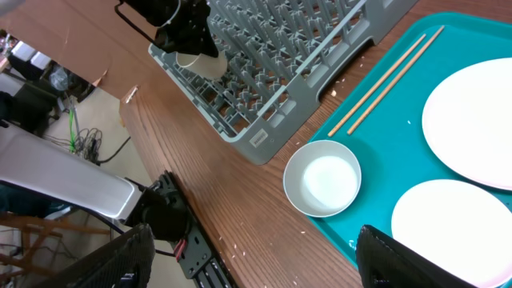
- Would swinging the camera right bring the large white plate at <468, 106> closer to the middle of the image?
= yes
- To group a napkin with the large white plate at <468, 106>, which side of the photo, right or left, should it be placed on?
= right
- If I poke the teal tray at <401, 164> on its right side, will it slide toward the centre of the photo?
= yes
